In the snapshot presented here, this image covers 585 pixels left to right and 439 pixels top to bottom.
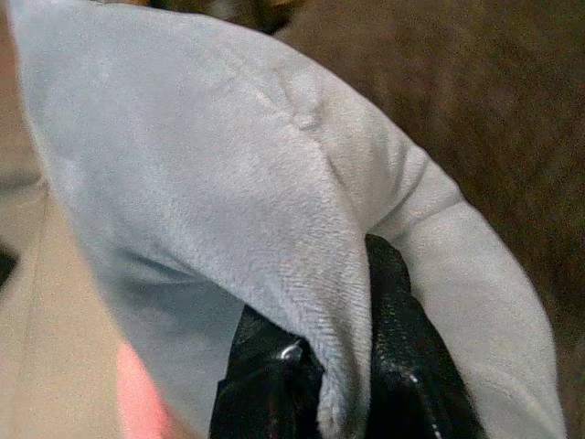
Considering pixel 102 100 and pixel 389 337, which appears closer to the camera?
pixel 389 337

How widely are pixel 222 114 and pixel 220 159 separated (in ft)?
0.04

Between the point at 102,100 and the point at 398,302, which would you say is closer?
the point at 398,302

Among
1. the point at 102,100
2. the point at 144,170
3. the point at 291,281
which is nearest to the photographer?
the point at 291,281

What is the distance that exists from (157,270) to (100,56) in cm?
6.6

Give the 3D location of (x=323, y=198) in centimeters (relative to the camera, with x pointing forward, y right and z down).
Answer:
(6.4, 0.5, -0.3)

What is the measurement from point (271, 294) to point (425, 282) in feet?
0.21

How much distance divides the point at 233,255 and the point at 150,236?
0.086ft

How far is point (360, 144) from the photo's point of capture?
0.10m

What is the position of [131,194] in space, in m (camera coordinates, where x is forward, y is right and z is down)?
(0.083, -0.036, -0.005)

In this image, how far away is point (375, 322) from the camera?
0.06 m

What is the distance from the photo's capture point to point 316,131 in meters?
0.09

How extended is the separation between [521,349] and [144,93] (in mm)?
114

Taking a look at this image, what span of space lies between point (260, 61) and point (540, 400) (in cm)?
10.5

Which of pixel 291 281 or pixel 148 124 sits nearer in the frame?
pixel 291 281

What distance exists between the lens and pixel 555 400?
89mm

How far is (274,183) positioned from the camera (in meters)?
0.07

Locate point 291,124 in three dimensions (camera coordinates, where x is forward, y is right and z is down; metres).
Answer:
(0.080, 0.000, -0.020)

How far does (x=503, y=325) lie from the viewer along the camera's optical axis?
3.68 inches

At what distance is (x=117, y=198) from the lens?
8.9 centimetres

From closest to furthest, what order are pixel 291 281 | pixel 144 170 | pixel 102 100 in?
pixel 291 281 → pixel 144 170 → pixel 102 100

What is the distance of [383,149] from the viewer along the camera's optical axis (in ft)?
0.34

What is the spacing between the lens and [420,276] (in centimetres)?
11.0
